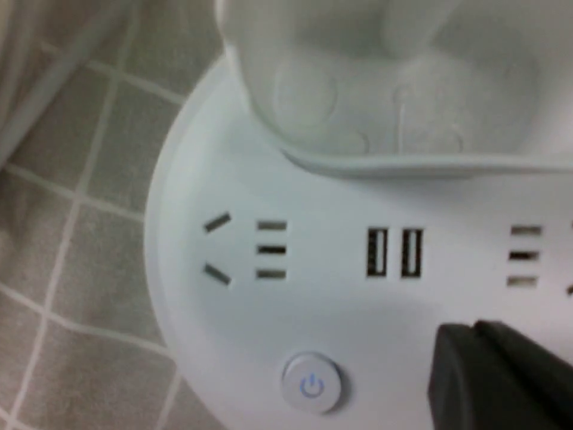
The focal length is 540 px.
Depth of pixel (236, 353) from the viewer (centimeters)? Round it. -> 15 cm
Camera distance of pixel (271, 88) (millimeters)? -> 139 mm
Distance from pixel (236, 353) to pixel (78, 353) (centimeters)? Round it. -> 6 cm
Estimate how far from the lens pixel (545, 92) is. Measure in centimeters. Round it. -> 14 cm
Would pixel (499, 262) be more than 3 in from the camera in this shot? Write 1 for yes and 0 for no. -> 1
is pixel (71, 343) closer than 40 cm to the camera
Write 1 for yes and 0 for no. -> 1
